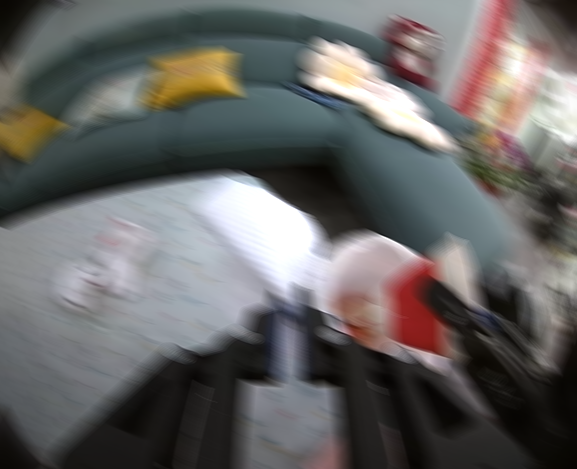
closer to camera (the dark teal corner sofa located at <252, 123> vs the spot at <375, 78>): the dark teal corner sofa located at <252, 123>
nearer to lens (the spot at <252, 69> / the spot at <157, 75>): the spot at <157, 75>
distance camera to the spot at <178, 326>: 247 millimetres
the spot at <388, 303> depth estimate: 161 millimetres
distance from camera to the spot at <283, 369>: 240 millimetres
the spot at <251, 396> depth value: 212 millimetres
